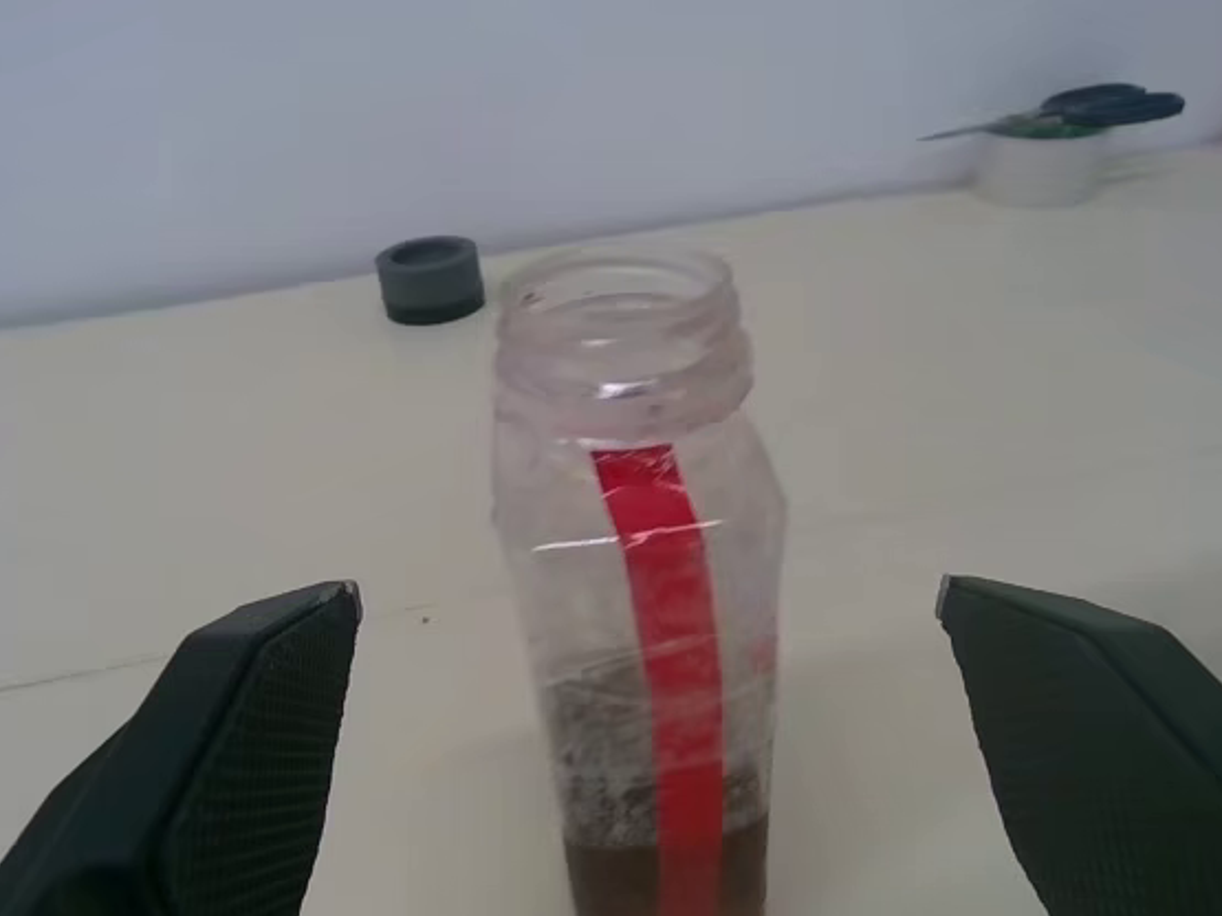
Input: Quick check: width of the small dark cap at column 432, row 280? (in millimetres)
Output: The physical width of the small dark cap at column 432, row 280 comes out to 60 mm.
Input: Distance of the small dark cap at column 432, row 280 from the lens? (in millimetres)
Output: From the lens, the small dark cap at column 432, row 280 is about 521 mm away.
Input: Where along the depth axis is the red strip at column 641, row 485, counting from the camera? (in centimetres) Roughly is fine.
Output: From the lens, the red strip at column 641, row 485 is about 14 cm away.
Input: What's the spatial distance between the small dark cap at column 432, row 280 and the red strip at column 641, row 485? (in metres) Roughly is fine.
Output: Going straight from the small dark cap at column 432, row 280 to the red strip at column 641, row 485 covers 0.42 m.
